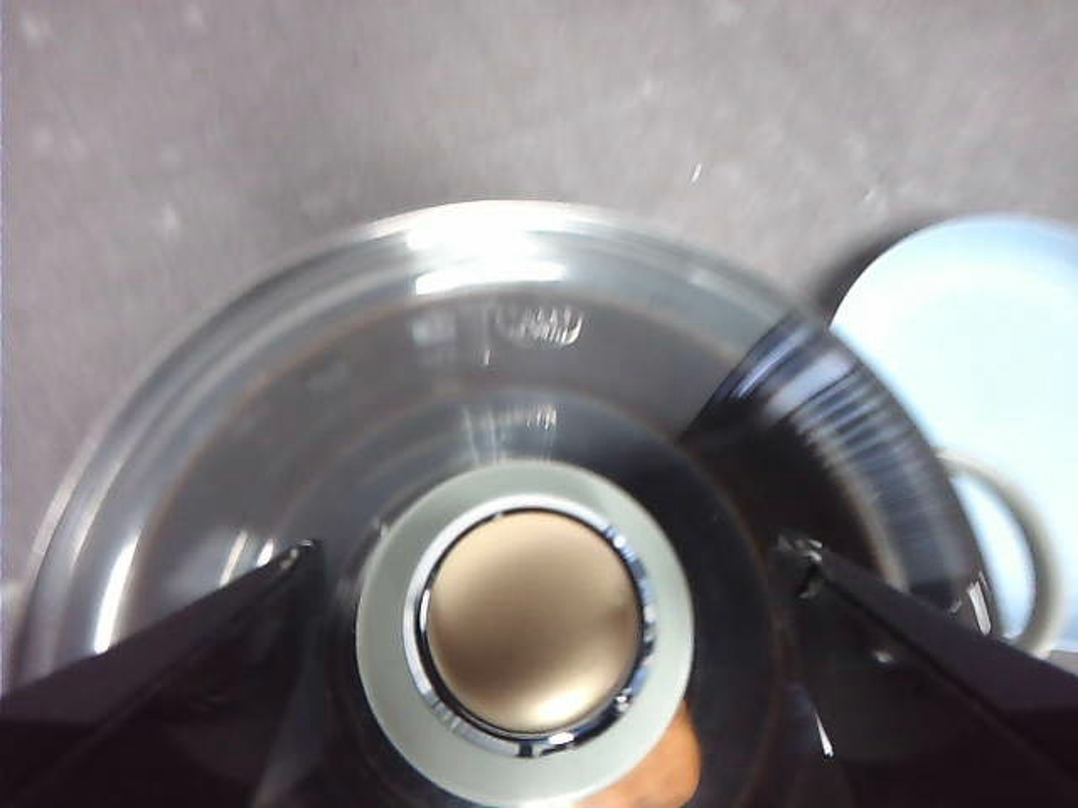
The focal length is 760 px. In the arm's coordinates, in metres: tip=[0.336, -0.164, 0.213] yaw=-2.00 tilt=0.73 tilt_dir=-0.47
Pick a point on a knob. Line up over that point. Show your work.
Knob: pixel (531, 632)
Spot straight below the gripper: (548, 570)
Offset right in the picture ≈ -0.003 m
Offset up in the picture ≈ -0.011 m
Picture right, in the arm's axes = (cos(yaw), sin(yaw)) = (cos(-2.00), sin(-2.00)) = (-0.416, -0.909)
Picture up, in the arm's axes = (-sin(yaw), cos(yaw)) = (0.909, -0.416)
Move = offset right × picture right + offset up × picture up = -0.003 × (-0.416, -0.909) + (-0.011) × (0.909, -0.416) = (-0.009, 0.007) m
Goal = tip + move = (0.336, -0.164) + (-0.009, 0.007) = (0.327, -0.157) m
Length of the move = √((-0.009)² + 0.007²) = 0.011 m
Already lined up (within 0.02 m)? 0.011 < 0.02, so yes
